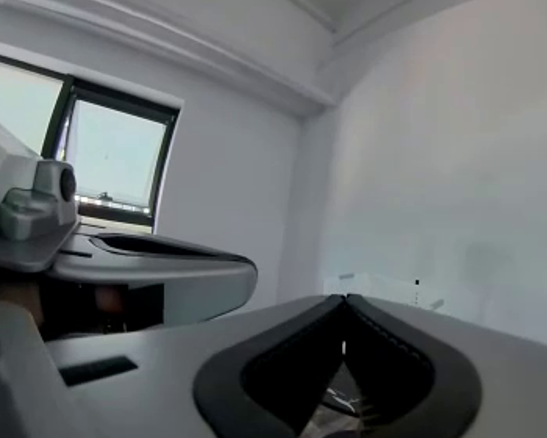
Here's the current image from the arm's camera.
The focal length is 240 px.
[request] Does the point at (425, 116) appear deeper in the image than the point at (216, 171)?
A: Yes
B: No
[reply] B
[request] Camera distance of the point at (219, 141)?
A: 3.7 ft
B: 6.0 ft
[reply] B
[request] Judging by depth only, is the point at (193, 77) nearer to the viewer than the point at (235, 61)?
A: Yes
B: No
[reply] B
